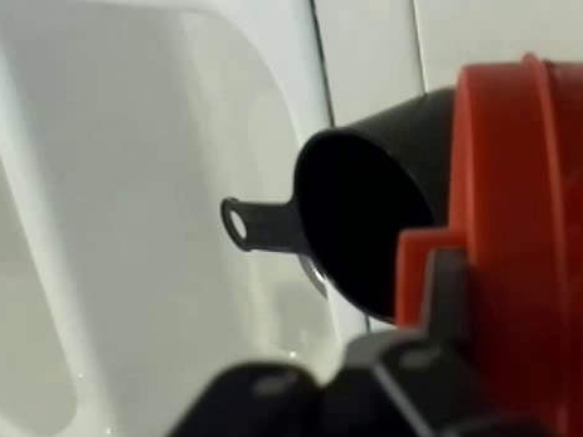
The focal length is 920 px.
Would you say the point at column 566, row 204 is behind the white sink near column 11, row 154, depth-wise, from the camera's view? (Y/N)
N
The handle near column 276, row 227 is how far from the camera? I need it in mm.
382 millimetres
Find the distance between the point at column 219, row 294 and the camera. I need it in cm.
90.5 centimetres
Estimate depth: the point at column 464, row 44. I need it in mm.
349 millimetres
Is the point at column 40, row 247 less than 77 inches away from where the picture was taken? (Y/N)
Y
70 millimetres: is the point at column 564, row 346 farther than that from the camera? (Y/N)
Y
